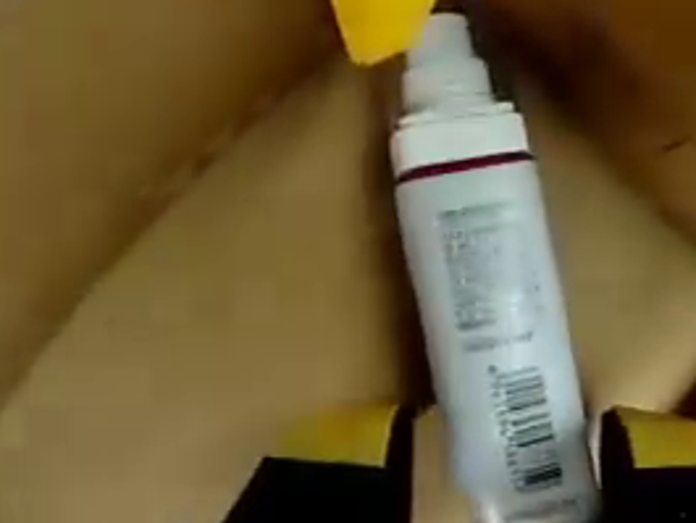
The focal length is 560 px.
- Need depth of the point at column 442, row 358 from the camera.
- about 0.109 metres
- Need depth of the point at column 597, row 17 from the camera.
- about 0.086 metres
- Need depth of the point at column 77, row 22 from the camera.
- about 0.067 metres
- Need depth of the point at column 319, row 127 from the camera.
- about 0.138 metres
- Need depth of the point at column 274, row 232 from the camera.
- about 0.140 metres
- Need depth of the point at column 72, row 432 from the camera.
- about 0.146 metres
